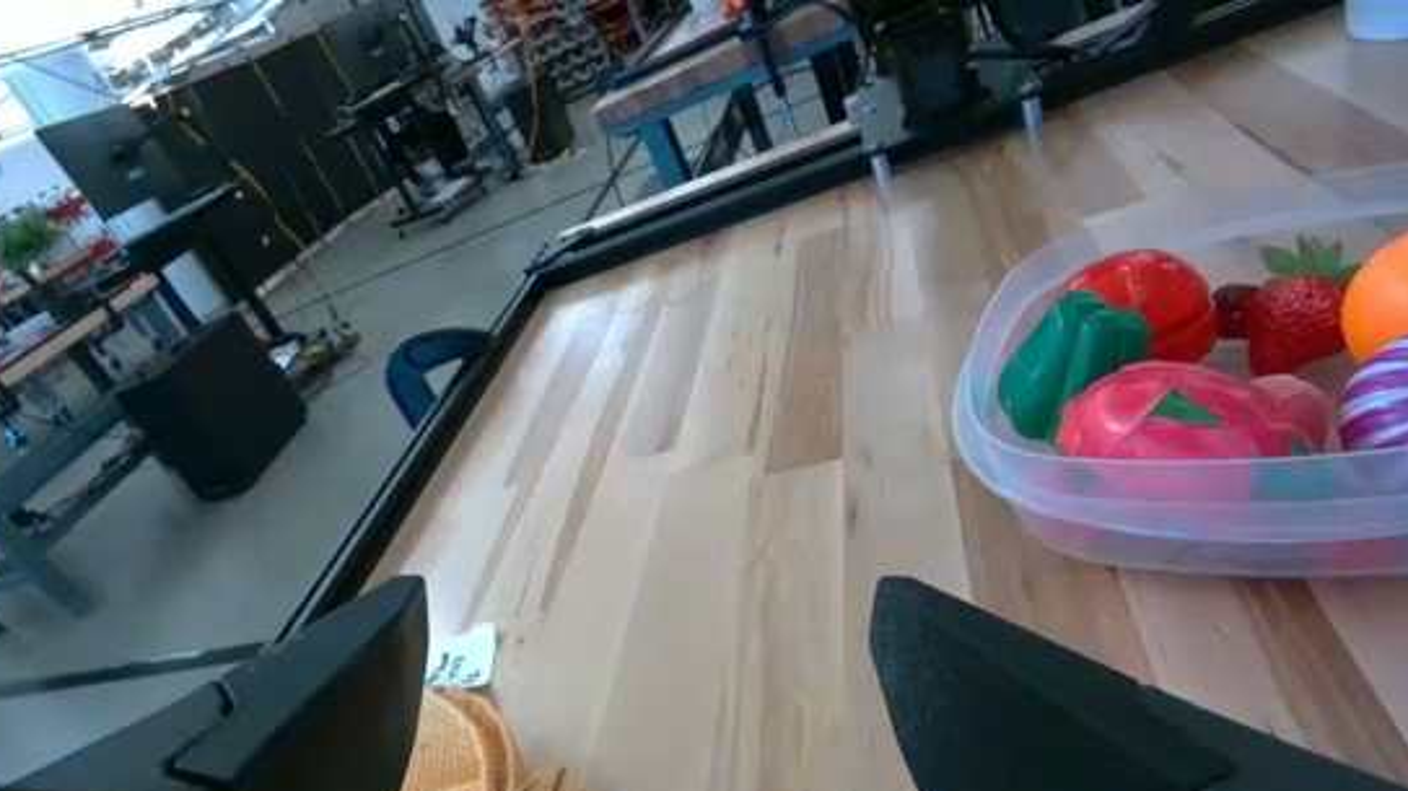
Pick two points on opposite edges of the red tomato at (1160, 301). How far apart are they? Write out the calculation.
Physical span ~ 4.7 cm
Edge pixels: (1104, 260), (1215, 341)
Span in the image = sqrt((1215 - 1104)**2 + (341 - 260)**2) = 137 px
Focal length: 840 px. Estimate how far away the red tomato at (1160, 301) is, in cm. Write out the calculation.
Depth = focal length * physical span / span in the image = 840 * 4.7 / 137 = 28.8 cm
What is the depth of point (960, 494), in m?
0.323
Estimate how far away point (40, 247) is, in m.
3.402
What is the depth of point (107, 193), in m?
3.573
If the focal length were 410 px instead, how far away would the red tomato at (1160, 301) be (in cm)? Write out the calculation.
Depth = focal length * physical span / span in the image = 410 * 4.7 / 137 = 14.1 cm
